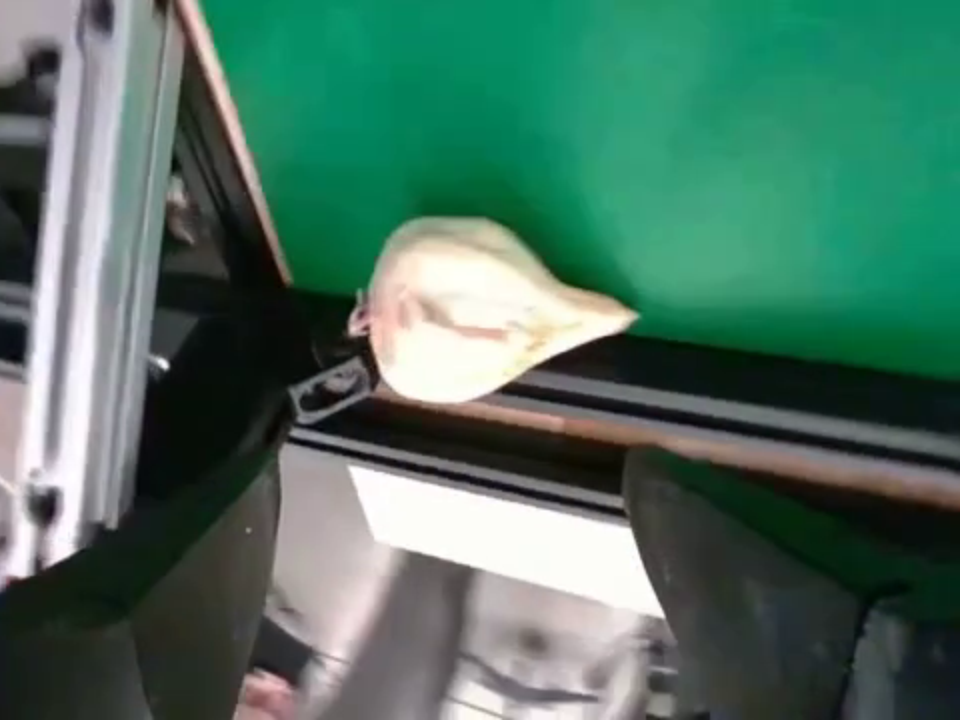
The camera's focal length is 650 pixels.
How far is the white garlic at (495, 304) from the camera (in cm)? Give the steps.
Physical size ≈ 4.3 cm
Opposite edges: (431, 402), (531, 250)
Size in pixels = √((531 - 431)² + (402 - 250)²) = 182 px
Distance = focal length · physical size / size in pixels = 650 · 4.3 / 182 = 15.4 cm
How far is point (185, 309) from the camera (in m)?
0.216
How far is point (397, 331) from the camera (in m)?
0.151
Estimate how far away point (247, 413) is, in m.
0.190
